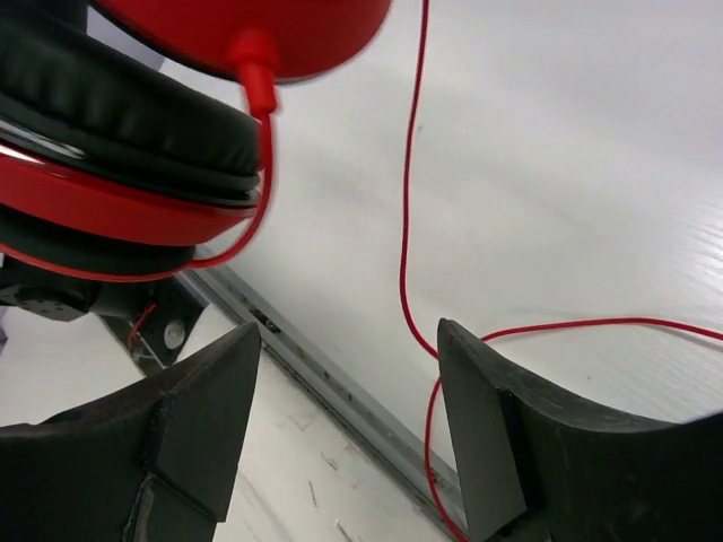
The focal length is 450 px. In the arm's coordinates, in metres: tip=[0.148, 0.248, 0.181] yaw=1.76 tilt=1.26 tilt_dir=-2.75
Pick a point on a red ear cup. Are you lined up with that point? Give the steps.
Red ear cup: pixel (318, 34)
Spot straight below the gripper: (492, 374)
Error right in the picture ~ 0.038 m, ignoring height (the point only appears left of the landing spot because of the viewpoint)
Error up in the picture ~ 0.045 m
Picture right, in the arm's axes = (cos(yaw), sin(yaw)) = (cos(1.76), sin(1.76)) = (-0.188, 0.982)
Picture up, in the arm's axes = (-sin(yaw), cos(yaw)) = (-0.982, -0.188)
Move = error right * picture right + error up * picture up = 0.038 * (-0.188, 0.982) + 0.045 * (-0.982, -0.188) = (-0.051, 0.029) m
New position = tip + move = (0.148, 0.248) + (-0.051, 0.029) = (0.097, 0.277) m
Distance to move = sqrt((-0.051)**2 + 0.029**2) = 0.059 m
Lined up (within 0.02 m)? 0.059 >= 0.02, so no
